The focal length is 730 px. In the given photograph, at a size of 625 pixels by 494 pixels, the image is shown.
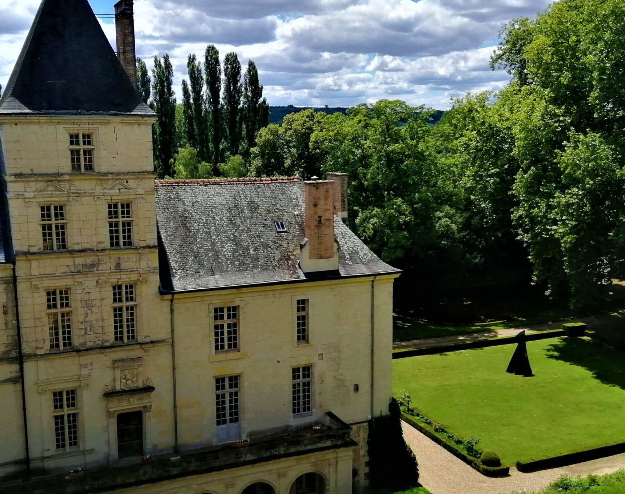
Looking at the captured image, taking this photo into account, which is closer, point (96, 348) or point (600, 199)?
point (96, 348)

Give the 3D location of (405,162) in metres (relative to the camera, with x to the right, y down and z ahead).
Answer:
(7.20, -6.52, 56.16)

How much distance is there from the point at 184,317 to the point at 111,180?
607 cm

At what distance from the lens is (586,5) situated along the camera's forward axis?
52353 millimetres

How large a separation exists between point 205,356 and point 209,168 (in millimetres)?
47328

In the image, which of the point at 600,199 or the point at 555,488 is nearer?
the point at 555,488

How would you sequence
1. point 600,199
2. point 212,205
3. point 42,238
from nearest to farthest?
1. point 42,238
2. point 212,205
3. point 600,199

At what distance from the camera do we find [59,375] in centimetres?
2705

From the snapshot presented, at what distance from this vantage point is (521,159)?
55.7 m

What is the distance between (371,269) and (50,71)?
15.1 metres

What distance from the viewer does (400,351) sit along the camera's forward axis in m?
49.3

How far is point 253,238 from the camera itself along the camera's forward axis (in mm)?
31354

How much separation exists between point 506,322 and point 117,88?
41227 mm

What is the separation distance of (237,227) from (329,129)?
31.2 metres

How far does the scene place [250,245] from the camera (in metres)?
31.1

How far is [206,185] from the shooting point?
32.0 metres

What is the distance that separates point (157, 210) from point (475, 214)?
1583 inches

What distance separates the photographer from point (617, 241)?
45792mm

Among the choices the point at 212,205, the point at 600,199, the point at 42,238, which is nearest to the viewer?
the point at 42,238

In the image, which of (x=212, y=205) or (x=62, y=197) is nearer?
(x=62, y=197)

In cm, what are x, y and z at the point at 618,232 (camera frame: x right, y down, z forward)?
(1945, -89, 4603)

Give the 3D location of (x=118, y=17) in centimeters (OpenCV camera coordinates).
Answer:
(-785, -930, 2981)

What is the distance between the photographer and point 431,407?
40.9 metres
